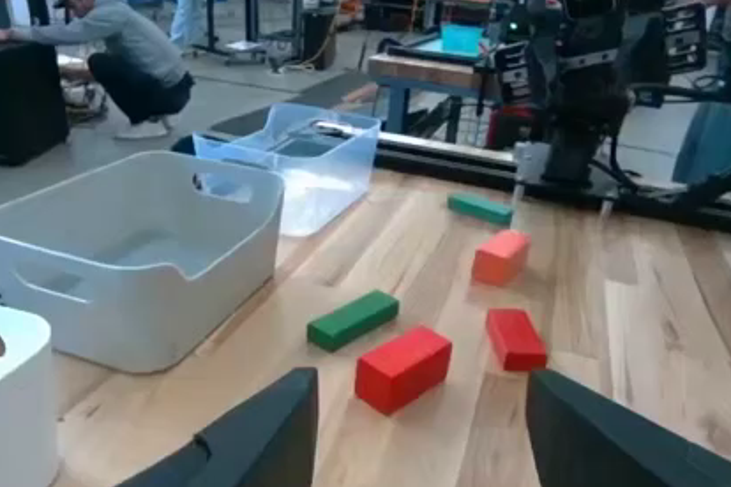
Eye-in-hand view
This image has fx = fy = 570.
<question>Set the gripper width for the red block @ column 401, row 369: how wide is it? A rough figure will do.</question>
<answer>~4 centimetres.</answer>
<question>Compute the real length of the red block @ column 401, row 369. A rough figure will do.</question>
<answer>~7 centimetres.</answer>
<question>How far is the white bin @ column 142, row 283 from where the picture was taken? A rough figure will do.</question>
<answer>~32 centimetres.</answer>
